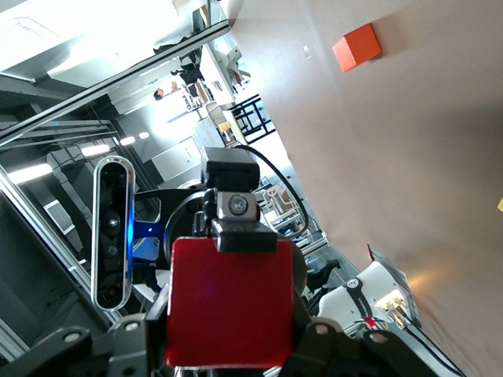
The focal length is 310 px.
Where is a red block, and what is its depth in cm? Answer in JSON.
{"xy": [358, 46], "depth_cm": 47.2}
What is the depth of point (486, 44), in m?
0.319
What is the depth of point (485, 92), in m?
0.345
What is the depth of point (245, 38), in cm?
116.7
